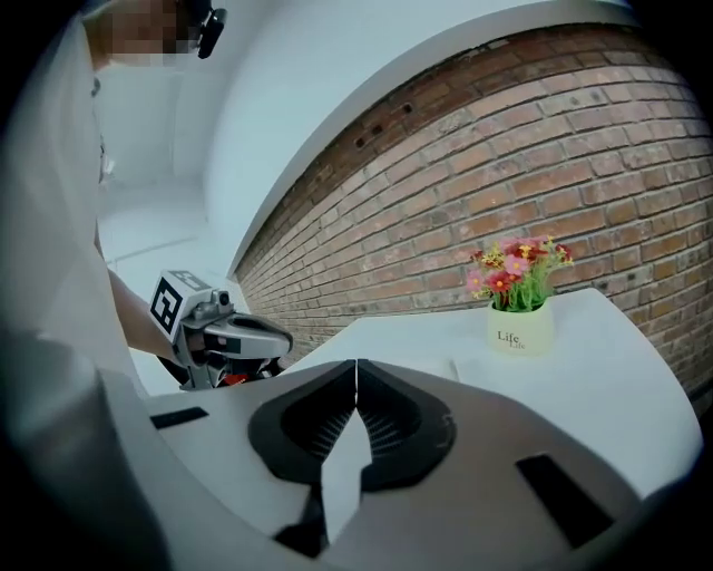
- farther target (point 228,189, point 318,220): point 228,189
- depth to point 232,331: 0.163 metres
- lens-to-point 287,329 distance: 1.333 metres
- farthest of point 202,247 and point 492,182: point 202,247
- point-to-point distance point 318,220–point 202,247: 2.304 metres
